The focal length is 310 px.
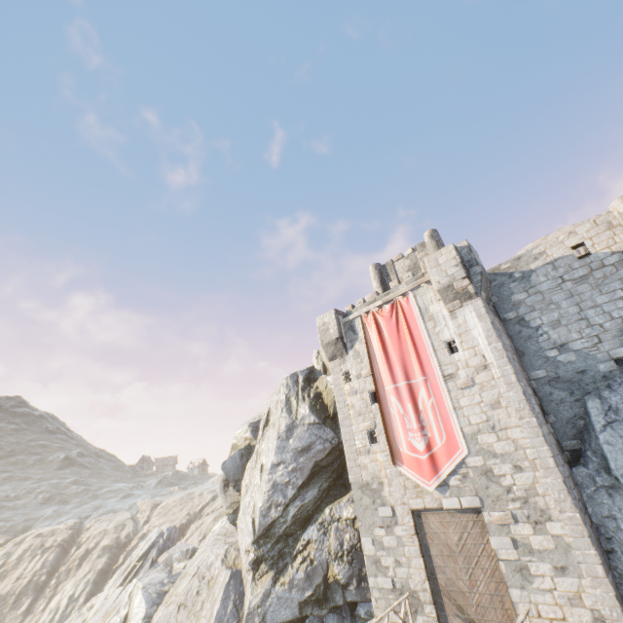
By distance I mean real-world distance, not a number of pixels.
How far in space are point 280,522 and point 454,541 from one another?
9931 mm

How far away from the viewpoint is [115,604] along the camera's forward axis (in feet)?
90.1

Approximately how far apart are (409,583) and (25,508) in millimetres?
75879

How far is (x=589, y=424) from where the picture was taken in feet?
40.5

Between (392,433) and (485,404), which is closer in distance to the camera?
(485,404)

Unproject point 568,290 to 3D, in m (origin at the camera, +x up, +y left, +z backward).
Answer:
(0.95, -11.69, -14.20)

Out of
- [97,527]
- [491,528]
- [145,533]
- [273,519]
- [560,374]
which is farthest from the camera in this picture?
[97,527]

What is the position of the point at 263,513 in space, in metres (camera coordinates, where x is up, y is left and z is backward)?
(-12.07, 2.88, -18.61)

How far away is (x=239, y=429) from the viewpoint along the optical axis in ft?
95.3

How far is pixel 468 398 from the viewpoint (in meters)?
13.2

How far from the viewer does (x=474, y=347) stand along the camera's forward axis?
13.5m

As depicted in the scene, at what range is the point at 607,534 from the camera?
10.6m

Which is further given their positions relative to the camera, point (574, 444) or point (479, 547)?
point (574, 444)

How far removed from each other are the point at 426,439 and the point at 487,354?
14.8 ft

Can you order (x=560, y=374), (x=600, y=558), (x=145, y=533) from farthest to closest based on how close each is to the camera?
(x=145, y=533), (x=560, y=374), (x=600, y=558)

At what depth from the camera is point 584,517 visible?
10.4 meters

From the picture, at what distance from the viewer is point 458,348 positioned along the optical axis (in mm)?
14047

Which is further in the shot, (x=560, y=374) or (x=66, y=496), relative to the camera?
(x=66, y=496)

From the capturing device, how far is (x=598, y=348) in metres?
13.0

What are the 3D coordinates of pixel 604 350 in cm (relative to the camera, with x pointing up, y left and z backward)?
(-163, -1209, -1288)

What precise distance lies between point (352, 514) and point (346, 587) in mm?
3259

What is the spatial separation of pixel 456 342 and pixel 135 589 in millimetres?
31729

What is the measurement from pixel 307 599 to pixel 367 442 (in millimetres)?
9060
